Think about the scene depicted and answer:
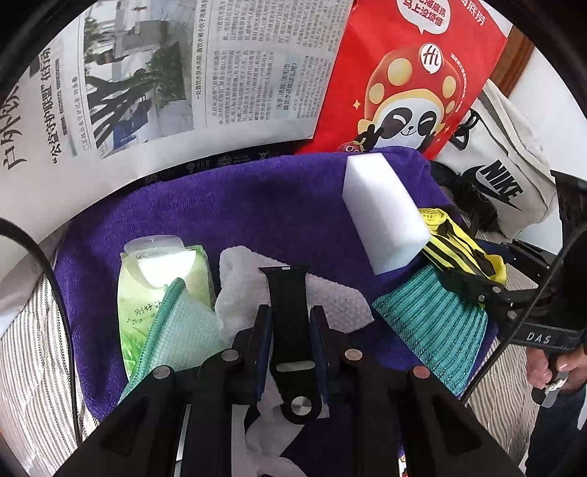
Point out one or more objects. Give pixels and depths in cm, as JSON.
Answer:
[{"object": "black watch strap", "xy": [288, 293], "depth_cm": 12.9}, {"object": "purple towel", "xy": [228, 205], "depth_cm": 14.8}]

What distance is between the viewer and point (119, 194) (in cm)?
10.8

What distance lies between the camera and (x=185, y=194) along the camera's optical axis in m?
0.129

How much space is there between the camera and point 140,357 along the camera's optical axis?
67 millimetres

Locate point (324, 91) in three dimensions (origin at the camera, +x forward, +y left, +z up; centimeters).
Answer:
(13.0, -2.5, 11.8)

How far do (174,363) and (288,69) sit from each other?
0.548ft

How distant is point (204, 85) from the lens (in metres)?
0.092

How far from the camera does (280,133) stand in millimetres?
146

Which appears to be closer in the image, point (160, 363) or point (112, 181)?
point (160, 363)

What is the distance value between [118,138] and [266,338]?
13.1cm

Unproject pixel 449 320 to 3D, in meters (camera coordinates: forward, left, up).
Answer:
(0.125, -0.112, -0.046)

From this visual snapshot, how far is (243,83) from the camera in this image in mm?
102

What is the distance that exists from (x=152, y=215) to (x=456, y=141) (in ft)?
1.202

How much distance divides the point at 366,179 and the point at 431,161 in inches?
8.13

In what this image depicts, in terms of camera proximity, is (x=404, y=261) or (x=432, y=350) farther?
(x=404, y=261)

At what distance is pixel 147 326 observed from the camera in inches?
3.52

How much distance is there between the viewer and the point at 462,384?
94mm
